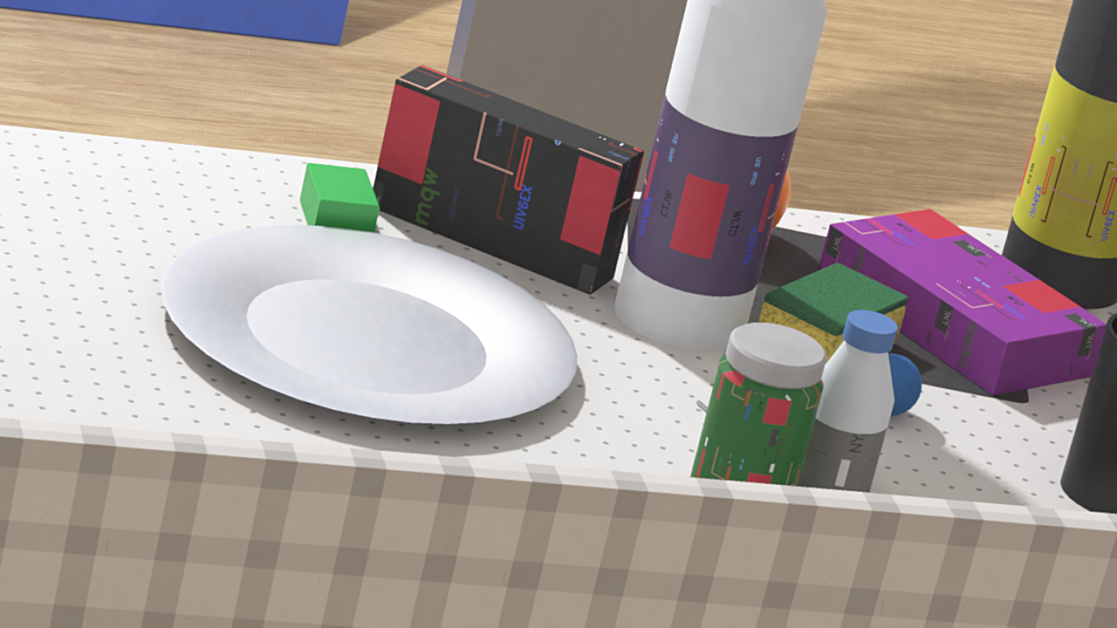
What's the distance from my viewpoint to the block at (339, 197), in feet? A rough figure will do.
Roughly 9 feet
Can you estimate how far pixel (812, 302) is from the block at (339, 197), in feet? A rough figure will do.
Roughly 1 foot
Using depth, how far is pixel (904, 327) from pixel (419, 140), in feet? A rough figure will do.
Roughly 1 foot
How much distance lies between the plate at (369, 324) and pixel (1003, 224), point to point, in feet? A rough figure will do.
Roughly 8 feet
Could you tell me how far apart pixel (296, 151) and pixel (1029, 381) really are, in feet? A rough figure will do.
Roughly 6 feet
